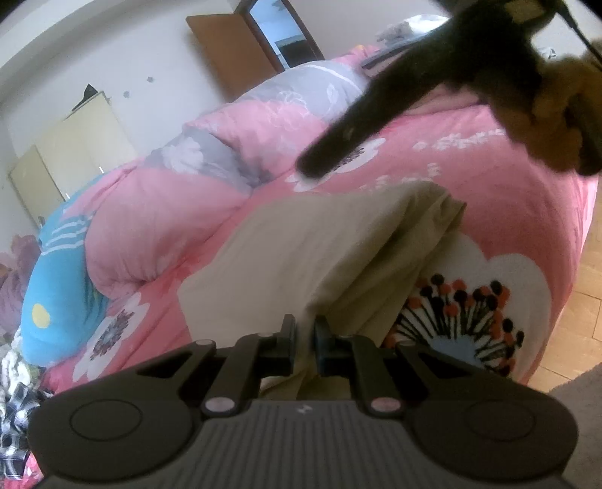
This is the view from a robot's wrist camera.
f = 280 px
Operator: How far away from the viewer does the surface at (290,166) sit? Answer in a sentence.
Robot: The surface at (290,166) lies at roughly 70.7 centimeters from the camera.
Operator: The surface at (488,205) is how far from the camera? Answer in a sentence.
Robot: Measured from the camera, the surface at (488,205) is 21.7 centimeters away.
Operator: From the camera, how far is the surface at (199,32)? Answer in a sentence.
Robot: The depth of the surface at (199,32) is 181.5 centimeters.
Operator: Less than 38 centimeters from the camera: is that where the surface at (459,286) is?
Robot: yes
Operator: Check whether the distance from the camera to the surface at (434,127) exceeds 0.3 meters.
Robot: yes
